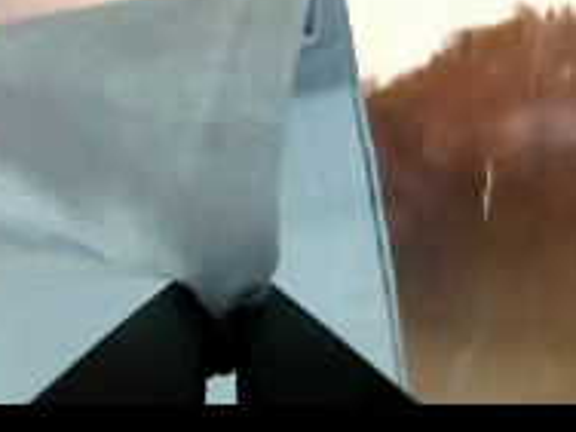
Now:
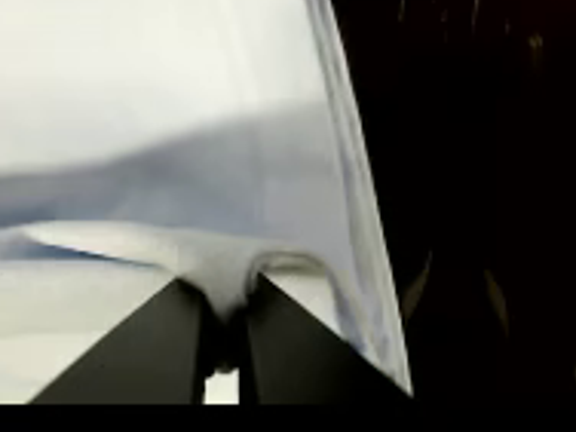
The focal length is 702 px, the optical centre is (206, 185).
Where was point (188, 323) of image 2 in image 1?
on the gripper
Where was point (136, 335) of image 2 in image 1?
on the gripper
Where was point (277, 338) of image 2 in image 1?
on the gripper
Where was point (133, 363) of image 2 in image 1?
on the gripper
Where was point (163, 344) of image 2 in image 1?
on the gripper
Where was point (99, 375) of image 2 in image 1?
on the gripper
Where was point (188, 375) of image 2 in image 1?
on the gripper
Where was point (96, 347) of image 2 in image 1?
on the gripper
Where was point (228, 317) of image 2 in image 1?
on the gripper
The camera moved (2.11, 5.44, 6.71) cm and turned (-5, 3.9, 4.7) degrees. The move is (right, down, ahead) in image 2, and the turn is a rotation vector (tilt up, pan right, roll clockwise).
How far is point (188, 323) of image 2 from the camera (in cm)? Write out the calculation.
In image 1: it moves with the camera, so can't triangulate
Depth ≈ 12.8 cm
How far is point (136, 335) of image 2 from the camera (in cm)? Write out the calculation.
In image 1: it moves with the camera, so can't triangulate
Depth ≈ 12.0 cm
